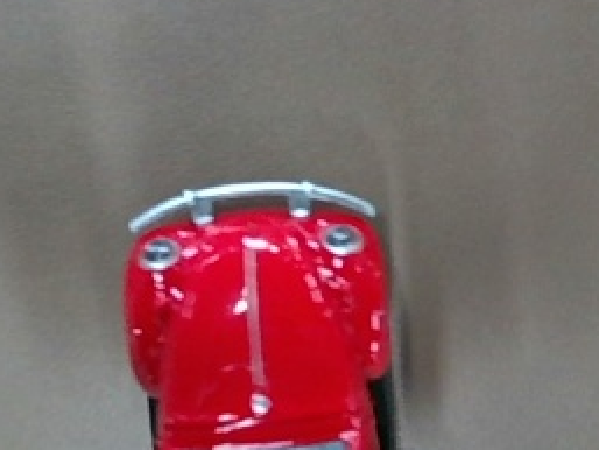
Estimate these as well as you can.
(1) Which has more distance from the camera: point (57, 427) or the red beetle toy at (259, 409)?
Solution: From the camera's viewpoint, the farther of the red beetle toy at (259, 409) and point (57, 427) is point (57, 427).
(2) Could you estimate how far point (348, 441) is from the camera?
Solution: The camera sees point (348, 441) at a depth of 5.6 inches.
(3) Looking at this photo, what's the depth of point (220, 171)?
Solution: The camera is separated from point (220, 171) by 6.4 inches.
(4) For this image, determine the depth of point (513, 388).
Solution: The camera sees point (513, 388) at a depth of 6.6 inches.
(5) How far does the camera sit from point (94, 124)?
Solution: Measured from the camera, point (94, 124) is 6.3 inches away.
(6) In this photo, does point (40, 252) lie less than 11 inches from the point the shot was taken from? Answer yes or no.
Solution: yes
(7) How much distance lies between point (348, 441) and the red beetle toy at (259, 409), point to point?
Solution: Straight-line distance, point (348, 441) to the red beetle toy at (259, 409): 0.6 inches.
